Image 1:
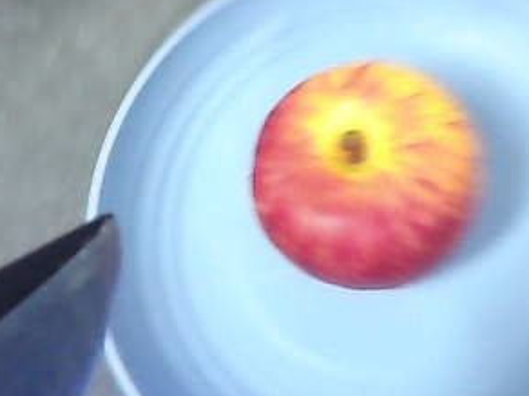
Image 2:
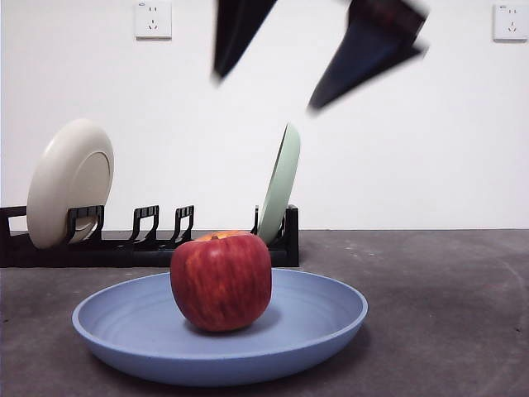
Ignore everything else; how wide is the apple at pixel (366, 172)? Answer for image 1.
70 millimetres
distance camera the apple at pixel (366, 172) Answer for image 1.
239 millimetres
